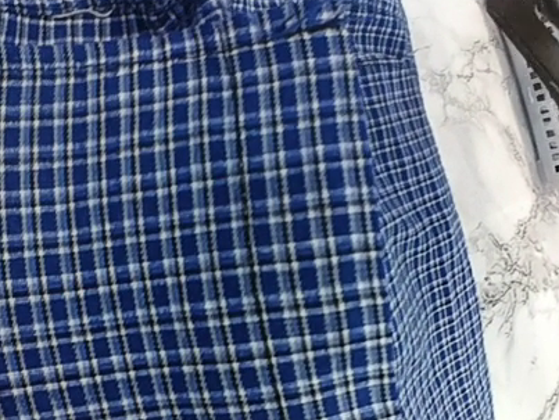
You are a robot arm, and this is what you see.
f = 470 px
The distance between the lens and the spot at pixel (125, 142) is 10.1 centimetres.
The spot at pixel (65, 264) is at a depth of 9.3 centimetres.
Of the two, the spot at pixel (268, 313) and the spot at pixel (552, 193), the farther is the spot at pixel (552, 193).
